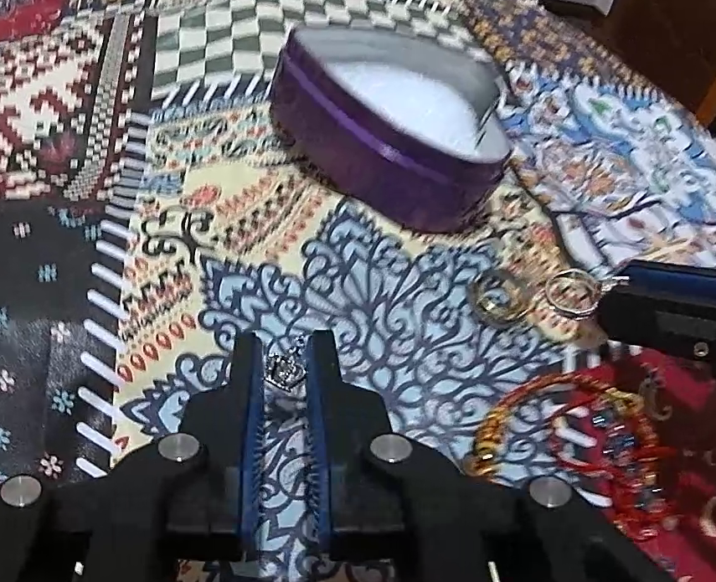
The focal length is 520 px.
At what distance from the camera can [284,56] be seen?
188 millimetres

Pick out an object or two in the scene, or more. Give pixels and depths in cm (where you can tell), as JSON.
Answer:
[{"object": "bangles", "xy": [571, 433]}, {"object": "small silvery pendant", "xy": [285, 367], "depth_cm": 15.5}, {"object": "silver hoops", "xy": [571, 290]}]

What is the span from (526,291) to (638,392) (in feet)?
0.184

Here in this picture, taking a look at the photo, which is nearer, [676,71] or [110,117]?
[110,117]

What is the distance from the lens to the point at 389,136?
0.550 ft

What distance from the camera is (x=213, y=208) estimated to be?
176 millimetres

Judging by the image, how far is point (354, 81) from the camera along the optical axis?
0.200 metres

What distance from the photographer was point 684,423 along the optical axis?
15.1cm

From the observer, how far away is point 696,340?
0.406ft

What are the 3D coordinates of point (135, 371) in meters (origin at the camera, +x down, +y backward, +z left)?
(0.024, -0.136, 0.062)

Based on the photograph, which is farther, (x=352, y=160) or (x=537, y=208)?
(x=537, y=208)

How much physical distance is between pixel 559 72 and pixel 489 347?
9.64 inches

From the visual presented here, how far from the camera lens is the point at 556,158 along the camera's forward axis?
0.251 m

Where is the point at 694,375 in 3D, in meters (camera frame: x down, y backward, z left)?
(0.036, -0.162, -0.127)

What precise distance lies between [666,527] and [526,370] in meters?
0.074

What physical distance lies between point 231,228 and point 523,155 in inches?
6.12

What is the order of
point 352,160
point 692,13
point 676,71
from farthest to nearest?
point 676,71
point 692,13
point 352,160

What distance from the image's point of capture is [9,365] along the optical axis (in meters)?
0.121
